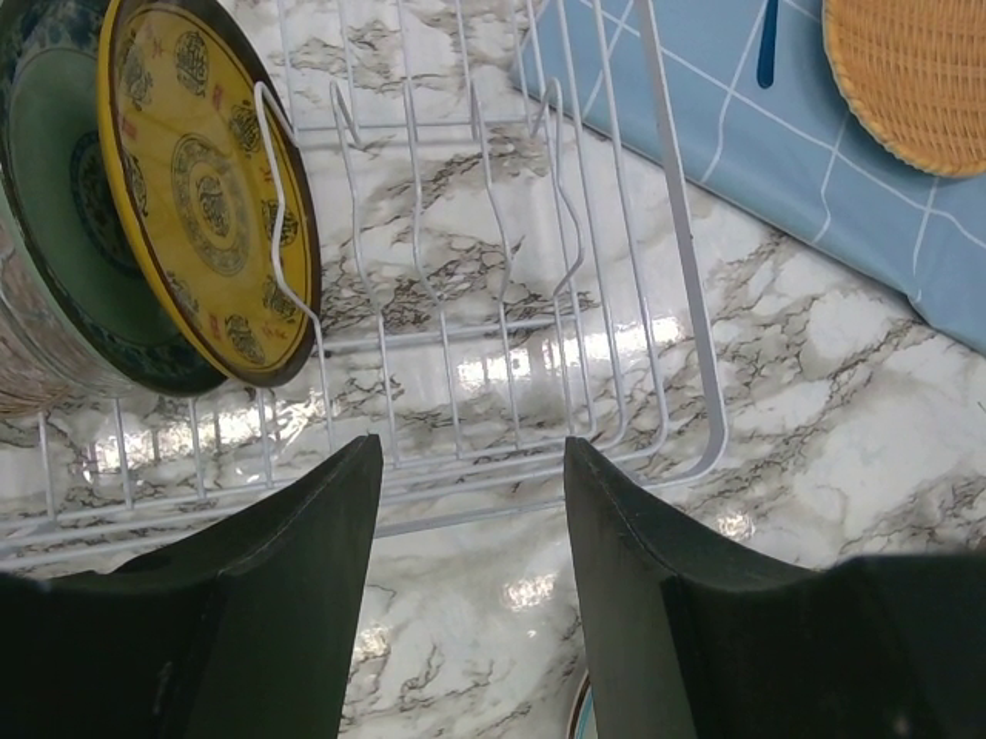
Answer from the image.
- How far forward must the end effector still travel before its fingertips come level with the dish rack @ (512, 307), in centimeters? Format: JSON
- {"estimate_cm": 16.4}
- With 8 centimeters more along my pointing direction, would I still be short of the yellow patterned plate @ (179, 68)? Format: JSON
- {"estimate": true}
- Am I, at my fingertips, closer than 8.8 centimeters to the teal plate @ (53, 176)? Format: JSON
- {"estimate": false}
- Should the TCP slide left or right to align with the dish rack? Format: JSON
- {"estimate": "right"}
